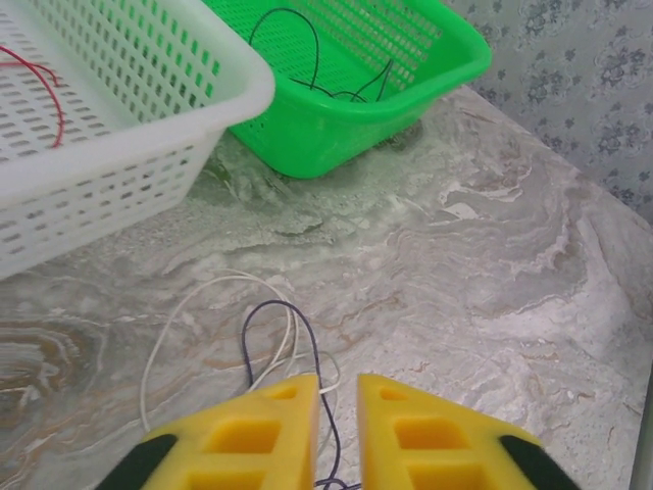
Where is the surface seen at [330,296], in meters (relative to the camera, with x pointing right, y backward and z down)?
(-0.001, -0.267, 0.034)

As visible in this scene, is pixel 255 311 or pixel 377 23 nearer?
pixel 255 311

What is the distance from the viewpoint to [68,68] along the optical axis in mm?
302

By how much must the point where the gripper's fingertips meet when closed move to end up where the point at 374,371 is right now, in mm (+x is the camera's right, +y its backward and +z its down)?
(25, -153, 42)

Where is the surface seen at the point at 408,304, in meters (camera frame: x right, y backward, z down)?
(0.055, -0.284, 0.042)

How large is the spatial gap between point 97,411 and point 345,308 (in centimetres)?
14.8

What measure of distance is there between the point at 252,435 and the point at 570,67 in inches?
23.79

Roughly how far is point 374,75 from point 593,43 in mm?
283

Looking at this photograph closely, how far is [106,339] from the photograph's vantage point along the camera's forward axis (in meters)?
0.21

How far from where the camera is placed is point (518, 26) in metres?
0.52

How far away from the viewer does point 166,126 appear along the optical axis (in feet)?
0.54

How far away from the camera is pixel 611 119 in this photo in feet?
1.67

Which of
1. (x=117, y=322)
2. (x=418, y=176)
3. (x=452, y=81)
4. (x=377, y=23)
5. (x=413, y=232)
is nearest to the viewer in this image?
(x=117, y=322)

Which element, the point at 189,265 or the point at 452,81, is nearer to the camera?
the point at 189,265

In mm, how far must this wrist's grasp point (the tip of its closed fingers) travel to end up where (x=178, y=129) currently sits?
127

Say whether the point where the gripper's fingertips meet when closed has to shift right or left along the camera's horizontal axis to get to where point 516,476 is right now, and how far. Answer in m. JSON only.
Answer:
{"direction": "right", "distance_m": 0.024}

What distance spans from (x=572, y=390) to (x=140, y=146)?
31.6cm

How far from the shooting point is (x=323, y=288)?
270 mm

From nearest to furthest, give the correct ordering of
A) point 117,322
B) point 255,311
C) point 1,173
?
point 1,173 < point 117,322 < point 255,311

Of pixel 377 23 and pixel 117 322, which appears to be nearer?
pixel 117 322

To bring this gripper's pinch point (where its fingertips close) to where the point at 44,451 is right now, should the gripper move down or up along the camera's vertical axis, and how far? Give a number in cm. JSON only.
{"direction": "down", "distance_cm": 5.5}

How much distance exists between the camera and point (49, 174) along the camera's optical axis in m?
0.13

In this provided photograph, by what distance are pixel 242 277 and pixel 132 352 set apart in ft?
0.25

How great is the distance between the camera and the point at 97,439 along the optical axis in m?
0.18

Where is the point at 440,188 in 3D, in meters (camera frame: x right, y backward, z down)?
(0.102, -0.377, -0.054)

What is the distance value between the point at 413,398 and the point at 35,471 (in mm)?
181

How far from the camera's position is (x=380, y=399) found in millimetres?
77
